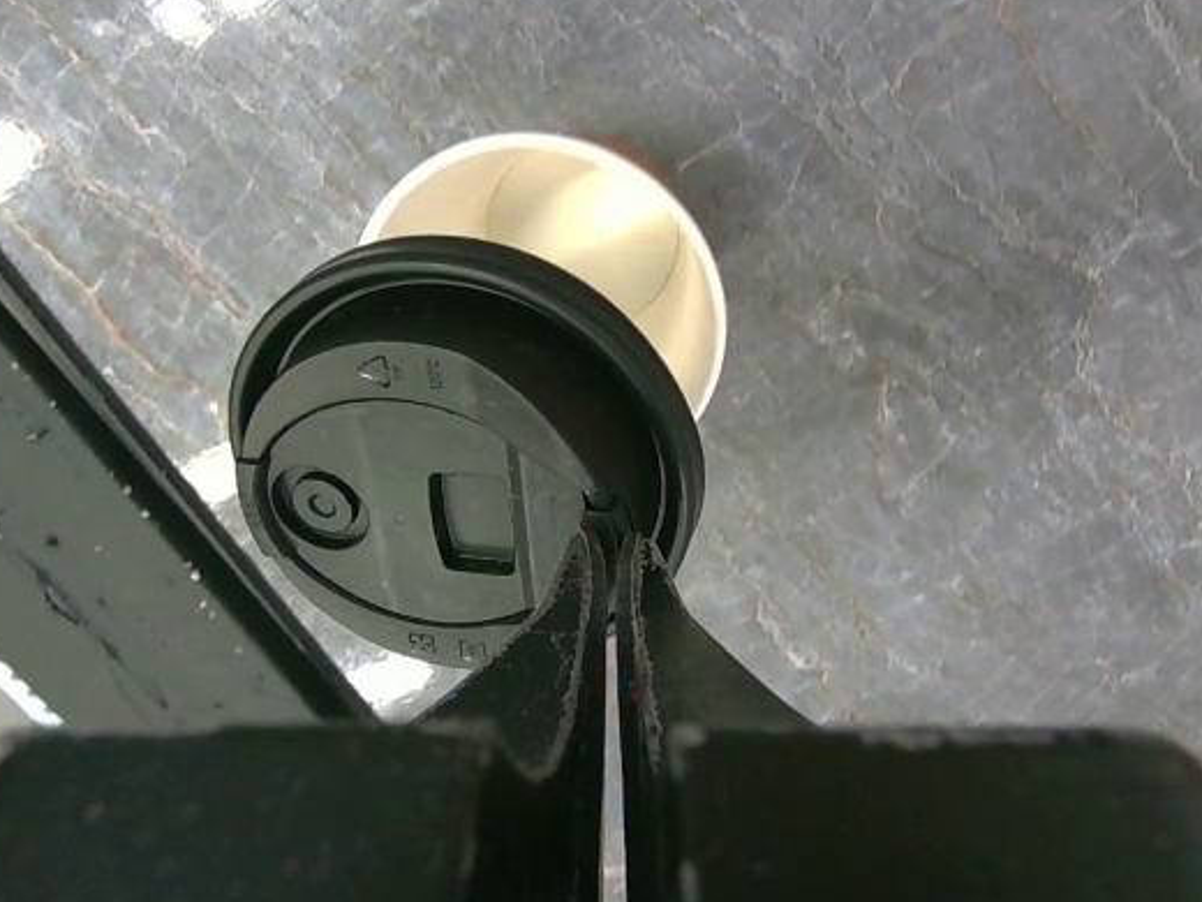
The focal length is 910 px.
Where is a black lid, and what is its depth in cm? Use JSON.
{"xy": [442, 396], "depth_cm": 14.2}
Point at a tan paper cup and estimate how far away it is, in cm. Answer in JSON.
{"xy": [551, 197], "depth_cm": 28.9}
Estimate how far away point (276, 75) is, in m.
0.28
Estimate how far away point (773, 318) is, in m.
0.30
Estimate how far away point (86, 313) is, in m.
0.32
